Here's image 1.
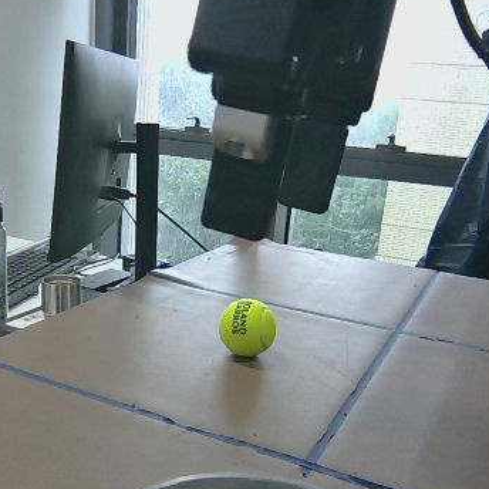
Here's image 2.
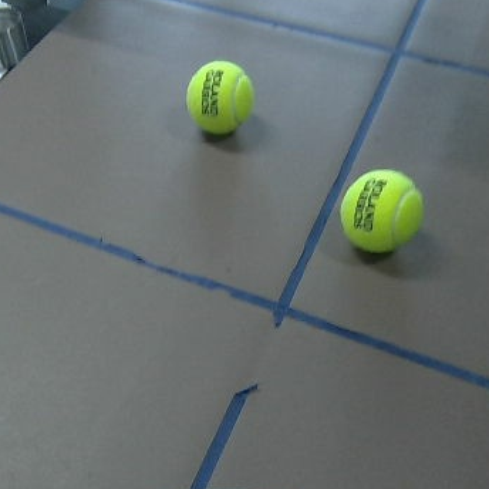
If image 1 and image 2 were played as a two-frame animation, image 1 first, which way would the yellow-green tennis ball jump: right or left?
right
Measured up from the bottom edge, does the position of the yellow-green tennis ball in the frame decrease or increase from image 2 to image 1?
decrease
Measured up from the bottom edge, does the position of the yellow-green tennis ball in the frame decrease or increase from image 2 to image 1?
decrease
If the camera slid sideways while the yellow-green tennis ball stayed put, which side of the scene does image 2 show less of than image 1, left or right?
right
